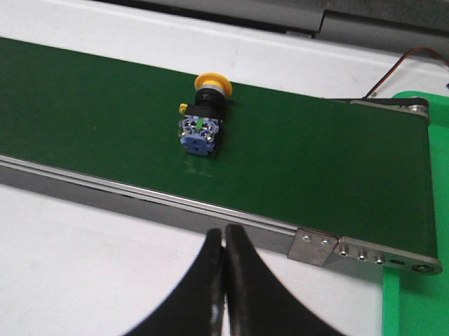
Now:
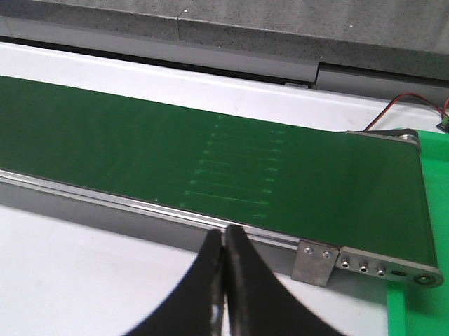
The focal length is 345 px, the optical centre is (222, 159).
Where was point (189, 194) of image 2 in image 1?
[183, 178]
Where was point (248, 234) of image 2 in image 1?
[246, 221]
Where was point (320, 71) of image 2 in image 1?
[326, 18]
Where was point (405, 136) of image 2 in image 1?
[415, 107]
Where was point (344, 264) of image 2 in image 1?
[343, 253]
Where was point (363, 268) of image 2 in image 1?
[362, 257]
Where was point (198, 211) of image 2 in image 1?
[193, 197]
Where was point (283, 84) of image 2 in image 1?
[284, 33]
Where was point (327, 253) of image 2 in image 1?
[325, 241]
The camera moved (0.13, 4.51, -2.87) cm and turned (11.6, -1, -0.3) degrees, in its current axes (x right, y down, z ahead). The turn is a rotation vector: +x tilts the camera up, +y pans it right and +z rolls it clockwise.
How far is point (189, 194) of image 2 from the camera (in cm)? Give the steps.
Match in image 1: (183, 178)
Lens distortion: small
With the camera's turn undone = (183, 178) rotated by (-11.6, 1, 0.3) degrees = (188, 250)
Disparity in y = 250 − 194 = 56 px
Pixels from centre = 250 − 159 = 91 px
Depth = (focal length × move down − pixels from centre × move ahead) ÷ disparity = (345 × 4.51 − 91 × (-2.87)) ÷ 56 = (1555.95 − (-261.17)) ÷ 56 = 1817.12 ÷ 56 = 32.4 cm
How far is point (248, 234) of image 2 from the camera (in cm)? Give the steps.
Match in image 1: (246, 221)
Lens distortion: small
With the camera's turn undone = (246, 221) rotated by (-11.6, 1, 0.3) degrees = (253, 297)
Disparity in y = 297 − 234 = 63 px
Pixels from centre = 297 − 159 = 138 px
Depth = (focal length × move down − pixels from centre × move ahead) ÷ disparity = (345 × 4.51 − 138 × (-2.87)) ÷ 63 = (1555.95 − (-396.06)) ÷ 63 = 1952.01 ÷ 63 = 31.0 cm
